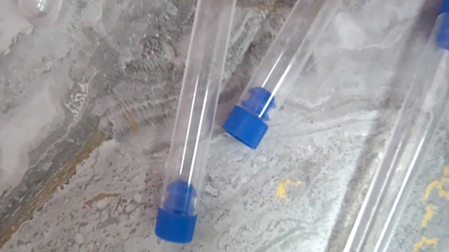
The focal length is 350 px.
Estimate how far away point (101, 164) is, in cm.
14.2
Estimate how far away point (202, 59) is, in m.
0.141
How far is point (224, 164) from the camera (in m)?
0.146
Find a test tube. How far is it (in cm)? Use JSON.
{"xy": [188, 175], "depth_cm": 14.6}
